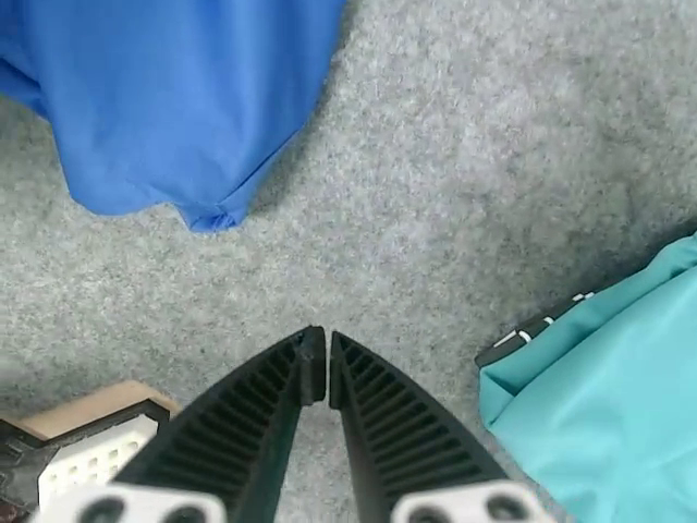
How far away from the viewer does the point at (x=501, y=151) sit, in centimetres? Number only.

23.5

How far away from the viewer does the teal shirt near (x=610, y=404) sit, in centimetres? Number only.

23.7

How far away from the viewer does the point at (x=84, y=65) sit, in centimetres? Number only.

18.6

